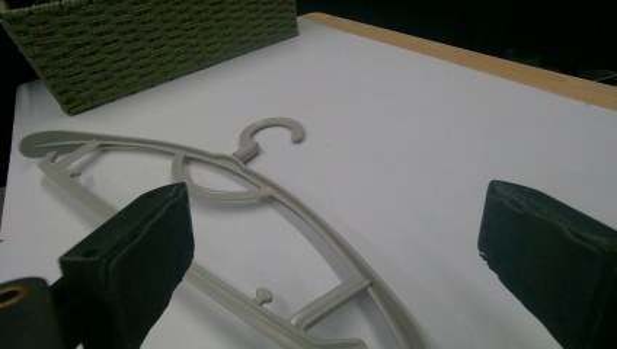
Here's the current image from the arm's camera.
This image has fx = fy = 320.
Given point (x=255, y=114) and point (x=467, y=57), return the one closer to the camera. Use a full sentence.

Of point (x=255, y=114) and point (x=467, y=57), nearest the camera position is point (x=255, y=114).

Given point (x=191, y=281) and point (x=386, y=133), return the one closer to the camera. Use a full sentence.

Of point (x=191, y=281) and point (x=386, y=133), nearest the camera position is point (x=191, y=281).

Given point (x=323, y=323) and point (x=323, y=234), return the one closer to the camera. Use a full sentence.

Of point (x=323, y=323) and point (x=323, y=234), nearest the camera position is point (x=323, y=323).

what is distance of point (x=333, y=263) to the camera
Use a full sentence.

Point (x=333, y=263) is at a depth of 20 cm.

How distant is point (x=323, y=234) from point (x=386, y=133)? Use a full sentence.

Point (x=386, y=133) and point (x=323, y=234) are 14 cm apart.

